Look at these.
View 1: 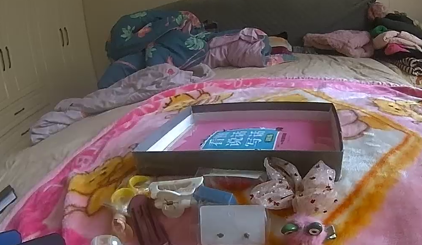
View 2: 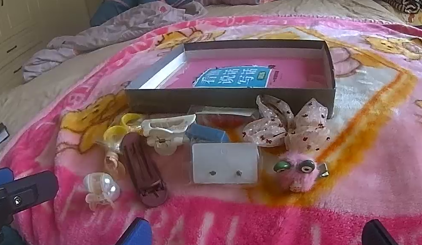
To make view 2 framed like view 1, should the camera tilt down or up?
up

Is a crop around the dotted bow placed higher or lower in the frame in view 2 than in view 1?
higher

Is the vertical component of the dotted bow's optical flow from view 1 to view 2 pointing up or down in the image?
up

